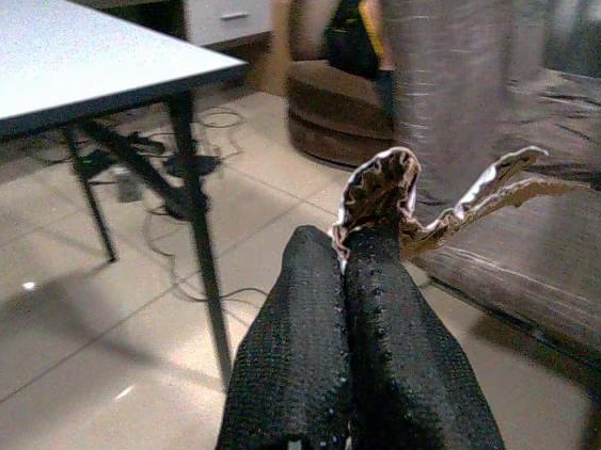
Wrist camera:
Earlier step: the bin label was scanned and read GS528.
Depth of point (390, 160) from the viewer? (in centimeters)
9.5 cm
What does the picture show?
A black gripper holds a torn, brown and white piece of material in a room with a white-topped table, cables on a tiled floor and covered brown furniture.
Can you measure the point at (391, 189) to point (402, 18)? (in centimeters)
58.8 cm
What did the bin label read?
GS528
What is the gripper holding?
It is holding a torn, curled piece of brown and white material that looks like cardboard or paper.
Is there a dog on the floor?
No, there is no dog on the floor.
